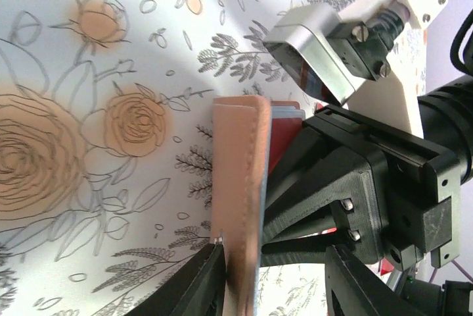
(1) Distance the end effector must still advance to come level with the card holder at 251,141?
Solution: 0.9 cm
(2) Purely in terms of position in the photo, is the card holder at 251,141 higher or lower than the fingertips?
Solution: Higher
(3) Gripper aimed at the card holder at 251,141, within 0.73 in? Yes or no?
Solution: No
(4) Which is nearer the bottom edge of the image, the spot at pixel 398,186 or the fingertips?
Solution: The fingertips
